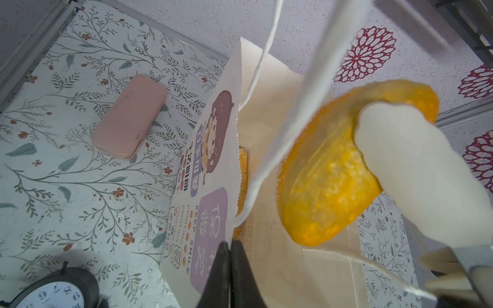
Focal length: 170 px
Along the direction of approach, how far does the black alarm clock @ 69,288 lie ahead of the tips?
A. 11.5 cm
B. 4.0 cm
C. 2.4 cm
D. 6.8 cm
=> D
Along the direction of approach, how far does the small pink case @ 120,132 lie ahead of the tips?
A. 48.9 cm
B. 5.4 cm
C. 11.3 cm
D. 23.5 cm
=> D
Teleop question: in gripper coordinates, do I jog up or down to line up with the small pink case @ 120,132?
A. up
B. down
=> B
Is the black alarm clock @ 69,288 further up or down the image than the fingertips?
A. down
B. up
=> A
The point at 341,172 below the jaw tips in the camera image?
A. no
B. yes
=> A
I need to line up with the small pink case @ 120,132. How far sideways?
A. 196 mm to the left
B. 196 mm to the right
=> A
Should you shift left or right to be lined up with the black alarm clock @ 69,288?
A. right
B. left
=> B
